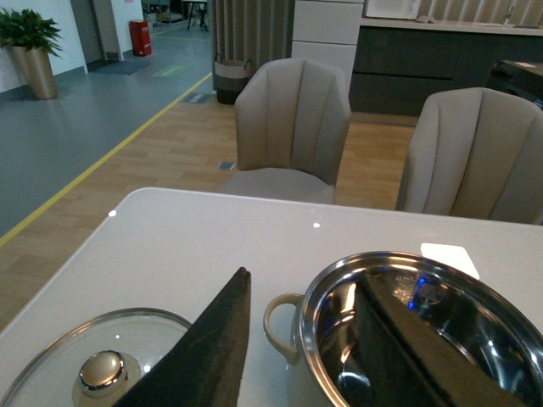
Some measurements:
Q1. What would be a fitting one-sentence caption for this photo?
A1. A robot's gripper reaches over cookware on a white table, with padded chairs on the far side.

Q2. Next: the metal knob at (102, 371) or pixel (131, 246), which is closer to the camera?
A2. metal knob at (102, 371)

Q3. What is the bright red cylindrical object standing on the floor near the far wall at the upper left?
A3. A red bin or canister

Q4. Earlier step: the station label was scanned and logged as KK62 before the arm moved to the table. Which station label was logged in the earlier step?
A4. KK62

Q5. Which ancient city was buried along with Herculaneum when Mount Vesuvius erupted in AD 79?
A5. Pompeii was buried along with Herculaneum in that eruption.

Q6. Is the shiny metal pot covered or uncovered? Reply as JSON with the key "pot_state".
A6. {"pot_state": "uncovered"}

